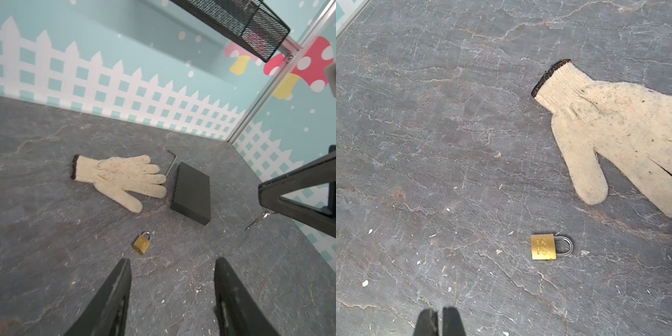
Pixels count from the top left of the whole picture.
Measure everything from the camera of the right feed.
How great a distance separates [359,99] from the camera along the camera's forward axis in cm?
44.4

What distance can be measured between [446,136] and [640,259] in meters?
0.257

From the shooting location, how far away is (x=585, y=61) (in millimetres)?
425

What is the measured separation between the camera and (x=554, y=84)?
1.331ft

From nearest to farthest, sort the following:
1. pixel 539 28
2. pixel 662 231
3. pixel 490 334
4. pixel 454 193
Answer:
pixel 490 334
pixel 662 231
pixel 454 193
pixel 539 28

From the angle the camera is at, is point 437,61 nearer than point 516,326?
No

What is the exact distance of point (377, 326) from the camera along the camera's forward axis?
0.319m

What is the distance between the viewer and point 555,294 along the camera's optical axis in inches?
12.74

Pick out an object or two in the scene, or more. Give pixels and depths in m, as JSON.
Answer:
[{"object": "cream work glove", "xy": [638, 138], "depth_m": 0.372}, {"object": "small brass padlock", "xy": [543, 247], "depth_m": 0.330}]

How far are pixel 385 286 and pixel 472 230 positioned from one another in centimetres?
12.2

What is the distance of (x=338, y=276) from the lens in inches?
13.46

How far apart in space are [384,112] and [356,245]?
7.50 inches

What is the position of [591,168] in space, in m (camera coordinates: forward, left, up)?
(0.365, -0.093, 0.000)

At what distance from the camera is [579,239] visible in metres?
0.342

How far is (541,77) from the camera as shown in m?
0.405

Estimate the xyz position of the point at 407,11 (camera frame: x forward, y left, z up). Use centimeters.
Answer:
(50.5, 17.5, 26.4)

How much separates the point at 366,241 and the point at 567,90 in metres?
0.315
